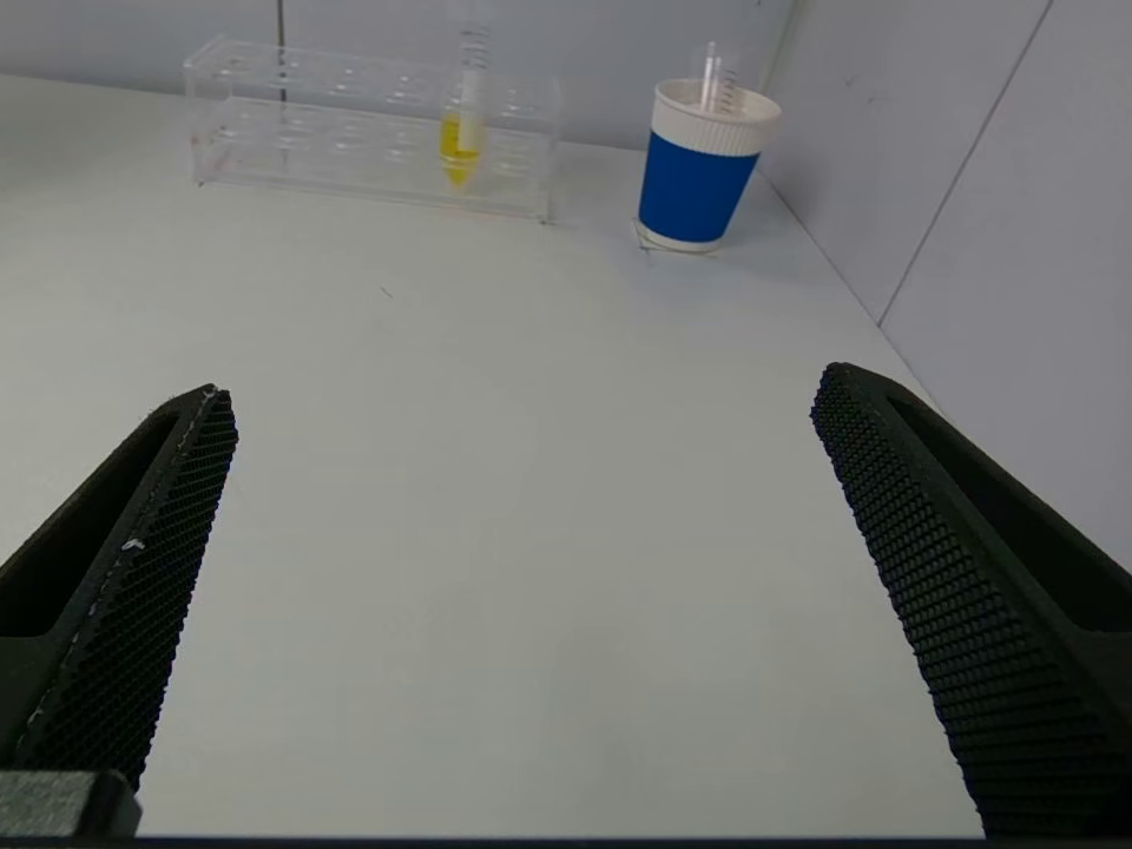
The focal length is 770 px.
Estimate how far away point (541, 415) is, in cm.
35.3
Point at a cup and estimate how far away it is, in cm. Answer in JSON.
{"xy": [708, 143], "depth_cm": 45.5}
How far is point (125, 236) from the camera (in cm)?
43.8
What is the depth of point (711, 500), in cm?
32.1
